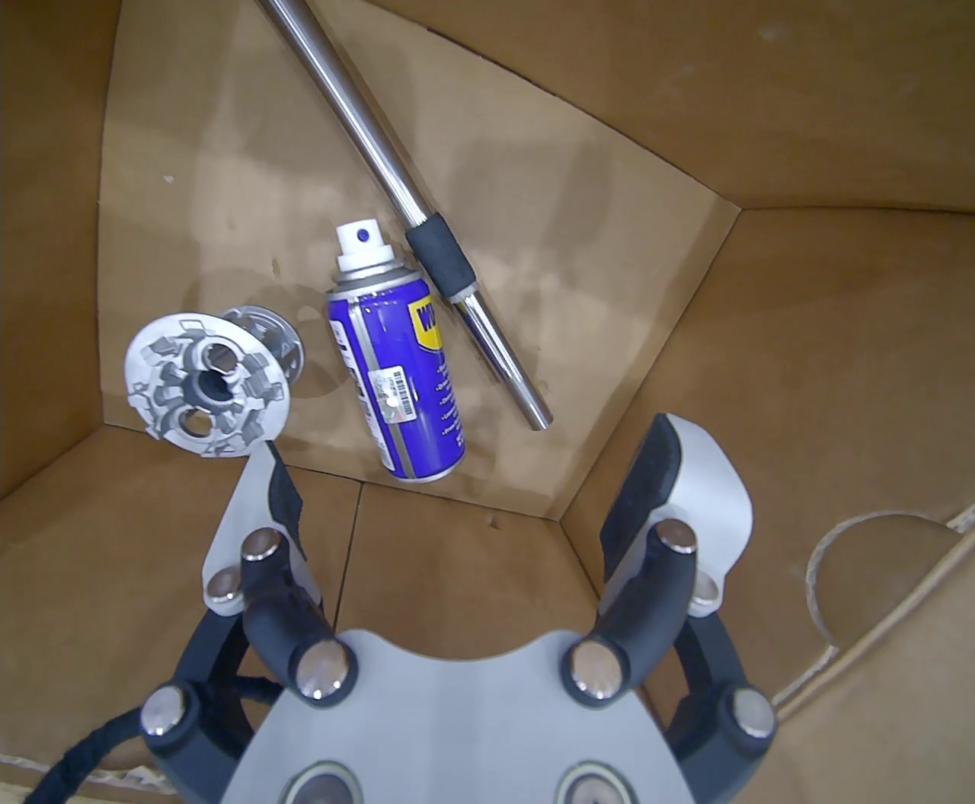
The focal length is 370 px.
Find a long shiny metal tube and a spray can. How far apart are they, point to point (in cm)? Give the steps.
Long shiny metal tube: at (367, 129), depth ≈ 14.1 cm
Spray can: at (397, 373), depth ≈ 16.1 cm
Offset in the image plane ≈ 9.8 cm
Depth offset = 16.1 − 14.1 = 2.0 cm
Straight-line distance = √(offset in the image plane² + depth offset²) = √(9.8² + 2.0²) = 10.0 cm
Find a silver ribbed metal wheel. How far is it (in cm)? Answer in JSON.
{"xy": [206, 381], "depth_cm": 13.7}
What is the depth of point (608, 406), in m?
0.23
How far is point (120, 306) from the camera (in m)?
0.16
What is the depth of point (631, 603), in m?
0.07
